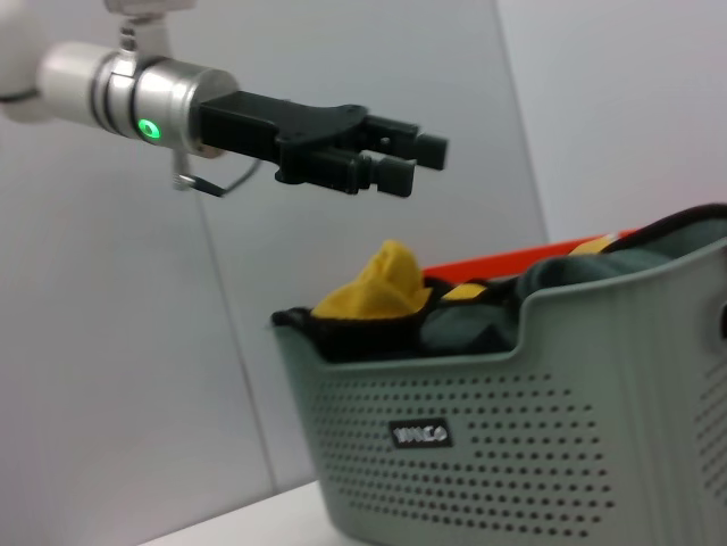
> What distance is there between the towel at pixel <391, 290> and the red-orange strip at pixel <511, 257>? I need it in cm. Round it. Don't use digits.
twenty centimetres
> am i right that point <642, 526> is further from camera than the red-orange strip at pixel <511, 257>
no
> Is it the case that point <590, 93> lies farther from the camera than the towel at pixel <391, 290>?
yes
